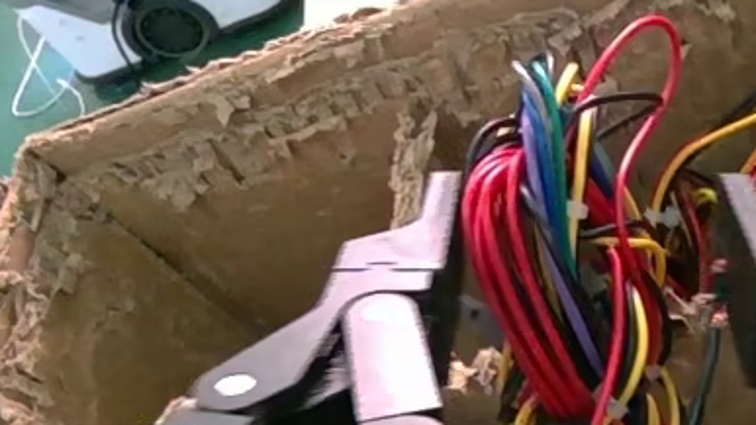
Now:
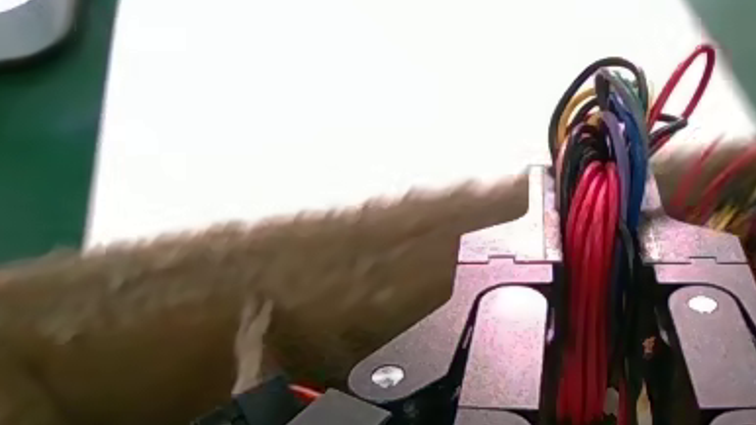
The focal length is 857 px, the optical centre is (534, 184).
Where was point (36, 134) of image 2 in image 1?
hidden
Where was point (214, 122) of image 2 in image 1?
out of view
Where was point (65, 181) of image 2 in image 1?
hidden
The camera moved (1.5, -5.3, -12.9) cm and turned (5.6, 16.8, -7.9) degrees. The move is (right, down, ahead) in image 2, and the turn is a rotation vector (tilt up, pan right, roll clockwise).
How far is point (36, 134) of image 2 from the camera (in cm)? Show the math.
Match in image 1: hidden, so can't triangulate
Depth by eye ~ 175.1 cm
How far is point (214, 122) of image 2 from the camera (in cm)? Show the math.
Match in image 1: out of view, so can't triangulate
Depth by eye ~ 77.1 cm
